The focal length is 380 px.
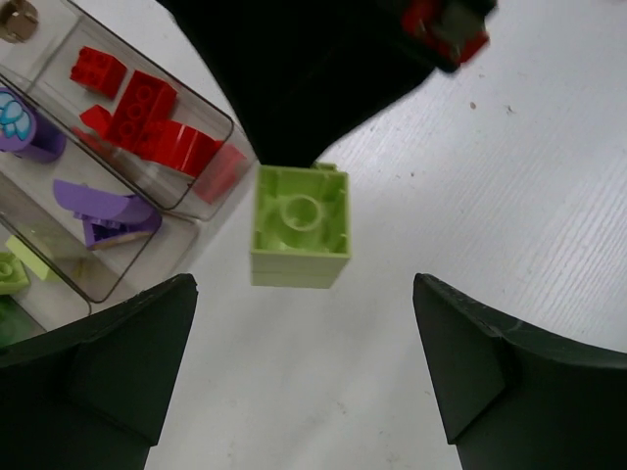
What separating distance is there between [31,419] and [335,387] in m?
0.248

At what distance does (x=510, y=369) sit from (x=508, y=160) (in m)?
0.254

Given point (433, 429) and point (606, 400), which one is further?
point (433, 429)

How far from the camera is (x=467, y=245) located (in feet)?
0.938

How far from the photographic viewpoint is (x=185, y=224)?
12.52 inches

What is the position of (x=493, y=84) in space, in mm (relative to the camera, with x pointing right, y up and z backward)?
(137, 120, -293)

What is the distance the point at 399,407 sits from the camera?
28.3 centimetres

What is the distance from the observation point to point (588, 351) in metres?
0.073

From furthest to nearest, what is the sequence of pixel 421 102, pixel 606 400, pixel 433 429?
pixel 421 102 > pixel 433 429 > pixel 606 400

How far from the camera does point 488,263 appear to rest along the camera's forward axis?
28.3 centimetres

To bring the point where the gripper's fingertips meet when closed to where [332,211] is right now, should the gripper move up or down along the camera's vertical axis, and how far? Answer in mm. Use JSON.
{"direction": "up", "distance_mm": 26}

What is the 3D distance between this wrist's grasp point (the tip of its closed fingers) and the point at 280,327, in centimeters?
16.1

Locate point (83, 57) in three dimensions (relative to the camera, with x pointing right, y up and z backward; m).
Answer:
(-0.195, 0.153, -0.317)

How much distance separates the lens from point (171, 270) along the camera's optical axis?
1.038 feet

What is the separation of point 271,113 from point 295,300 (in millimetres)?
201

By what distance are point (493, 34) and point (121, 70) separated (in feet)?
1.017

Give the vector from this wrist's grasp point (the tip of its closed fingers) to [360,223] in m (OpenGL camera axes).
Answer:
(0.040, 0.029, -0.149)

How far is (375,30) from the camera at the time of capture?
0.077 m

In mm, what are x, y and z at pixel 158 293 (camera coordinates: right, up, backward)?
(-50, -17, -120)

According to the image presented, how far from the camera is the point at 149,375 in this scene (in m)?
0.109

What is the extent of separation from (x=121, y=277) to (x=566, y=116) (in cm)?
37.4

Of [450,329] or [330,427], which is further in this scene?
[330,427]

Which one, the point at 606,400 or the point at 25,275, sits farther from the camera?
the point at 25,275

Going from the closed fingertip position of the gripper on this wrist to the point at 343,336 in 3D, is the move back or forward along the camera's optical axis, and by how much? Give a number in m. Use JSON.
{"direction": "forward", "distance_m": 0.143}

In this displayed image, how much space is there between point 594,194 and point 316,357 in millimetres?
238

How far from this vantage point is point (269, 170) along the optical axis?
0.126 meters

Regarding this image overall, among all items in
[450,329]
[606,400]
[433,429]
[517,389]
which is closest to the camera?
[606,400]
